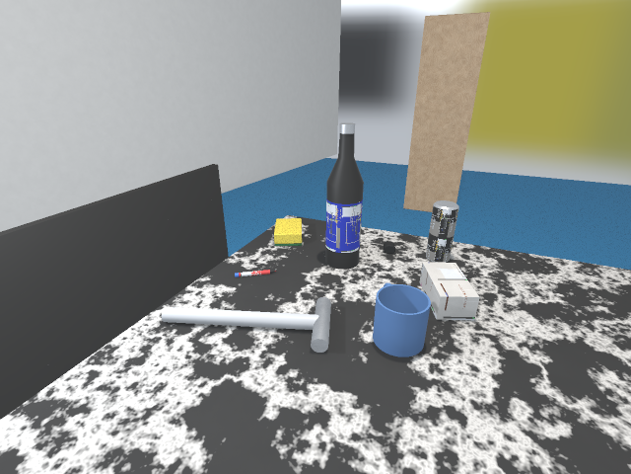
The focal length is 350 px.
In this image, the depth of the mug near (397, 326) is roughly 20 inches.
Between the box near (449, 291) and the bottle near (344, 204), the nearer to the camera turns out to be the box.
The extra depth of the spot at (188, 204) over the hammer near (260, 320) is 18 inches.
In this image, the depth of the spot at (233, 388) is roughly 19 inches.
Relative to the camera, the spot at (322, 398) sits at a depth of 18 inches.
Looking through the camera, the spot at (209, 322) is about 23 inches away.
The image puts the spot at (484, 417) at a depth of 17 inches.
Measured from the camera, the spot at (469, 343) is 22 inches away.
